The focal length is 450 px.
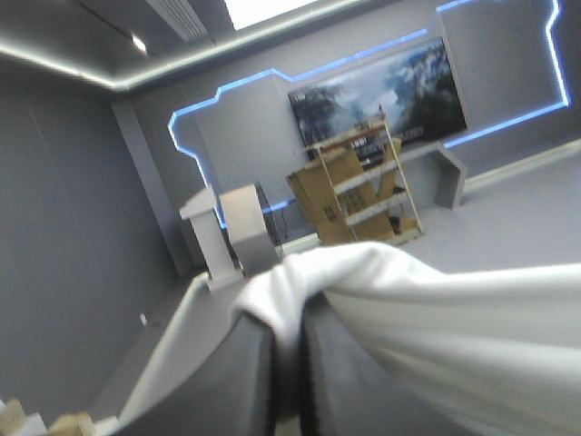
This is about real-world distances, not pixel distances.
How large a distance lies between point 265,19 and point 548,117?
12.995ft

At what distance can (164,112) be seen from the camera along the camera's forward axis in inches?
244.70

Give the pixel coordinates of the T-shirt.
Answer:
(436, 319)

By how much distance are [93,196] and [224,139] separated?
2.114 m

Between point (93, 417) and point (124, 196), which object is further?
point (124, 196)

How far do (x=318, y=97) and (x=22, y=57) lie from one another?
345.8 cm

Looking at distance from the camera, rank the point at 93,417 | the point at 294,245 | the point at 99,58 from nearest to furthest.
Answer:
the point at 93,417
the point at 99,58
the point at 294,245

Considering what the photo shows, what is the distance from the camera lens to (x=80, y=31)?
13.060 feet

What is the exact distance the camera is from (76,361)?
3413 mm

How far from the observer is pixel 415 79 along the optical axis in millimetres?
5985

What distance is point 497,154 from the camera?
6.166m

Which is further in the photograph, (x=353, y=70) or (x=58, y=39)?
(x=353, y=70)

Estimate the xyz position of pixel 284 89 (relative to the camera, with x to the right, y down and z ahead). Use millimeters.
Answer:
(-36, -1444, 6090)

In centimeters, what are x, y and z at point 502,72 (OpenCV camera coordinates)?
(284.6, -163.5, 599.1)

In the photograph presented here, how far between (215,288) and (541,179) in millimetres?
4228

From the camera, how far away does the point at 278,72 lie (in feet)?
19.912

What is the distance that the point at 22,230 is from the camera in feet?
10.674

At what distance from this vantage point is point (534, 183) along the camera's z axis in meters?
5.301
